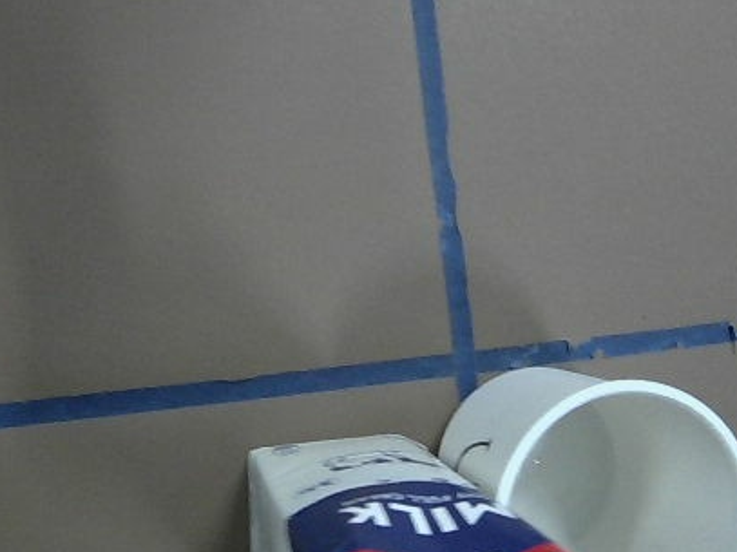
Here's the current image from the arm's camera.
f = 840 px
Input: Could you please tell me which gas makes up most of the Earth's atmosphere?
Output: Nitrogen makes up most of the Earth's atmosphere, at about 78 percent.
Input: Is the camera more than 0.23 m away from the surface at (x=221, y=391)?
Output: yes
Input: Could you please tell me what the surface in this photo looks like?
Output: It is a plain, flat, greyish-brown surface marked with strips of tape.
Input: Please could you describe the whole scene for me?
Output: A plain greyish-brown surface has two strips of blue tape that cross towards the lower right. At the bottom edge are a carton labelled "MILK" and a white, open cylindrical container lying on its side, both partly cut off by the frame. The rest of the surface is empty.
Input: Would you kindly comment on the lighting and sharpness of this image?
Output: The image is rather dim and slightly soft, with some grain and muted colours.
